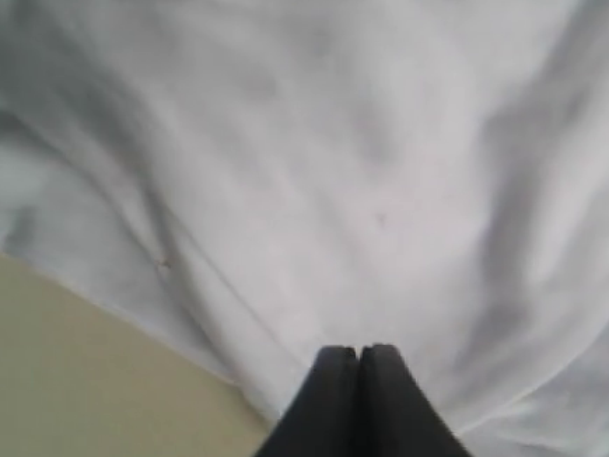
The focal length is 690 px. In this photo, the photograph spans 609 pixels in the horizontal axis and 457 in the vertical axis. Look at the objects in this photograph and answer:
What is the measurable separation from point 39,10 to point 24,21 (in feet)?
0.058

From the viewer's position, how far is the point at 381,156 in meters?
0.189

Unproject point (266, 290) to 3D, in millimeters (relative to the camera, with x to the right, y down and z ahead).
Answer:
(-10, 17, 194)

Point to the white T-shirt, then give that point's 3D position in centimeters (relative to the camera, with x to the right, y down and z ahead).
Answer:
(370,135), at (1.8, -2.6, 18.8)

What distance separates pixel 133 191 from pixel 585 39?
0.439 feet

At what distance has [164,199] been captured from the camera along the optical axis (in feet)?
0.626

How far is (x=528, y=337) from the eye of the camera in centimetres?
20.3

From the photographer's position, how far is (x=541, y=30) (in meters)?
0.181

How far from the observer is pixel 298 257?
0.194 meters

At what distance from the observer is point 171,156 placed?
0.617ft

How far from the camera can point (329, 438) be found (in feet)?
0.285

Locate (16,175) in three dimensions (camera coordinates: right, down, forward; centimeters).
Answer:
(-8.4, -1.6, 21.0)

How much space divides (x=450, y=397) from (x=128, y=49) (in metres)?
0.133

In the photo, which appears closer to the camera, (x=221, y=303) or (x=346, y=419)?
(x=346, y=419)

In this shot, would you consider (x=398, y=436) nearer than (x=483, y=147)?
Yes

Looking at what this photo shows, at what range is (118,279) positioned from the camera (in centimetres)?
20.9

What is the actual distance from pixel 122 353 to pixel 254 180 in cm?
6.7
